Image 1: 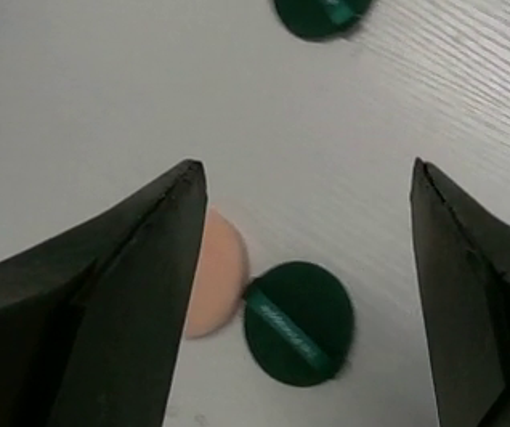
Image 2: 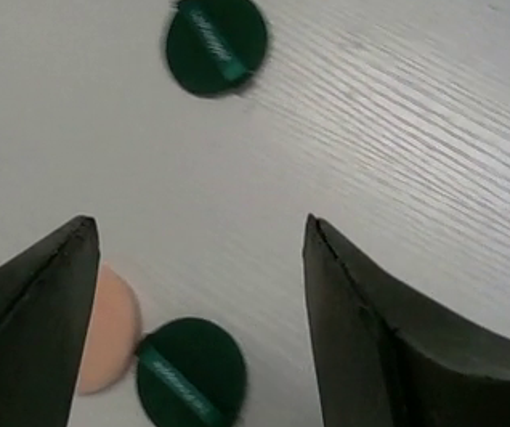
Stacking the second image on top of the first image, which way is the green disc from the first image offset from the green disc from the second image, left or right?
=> right
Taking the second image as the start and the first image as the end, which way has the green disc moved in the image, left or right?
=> right
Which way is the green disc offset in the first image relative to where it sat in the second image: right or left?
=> right
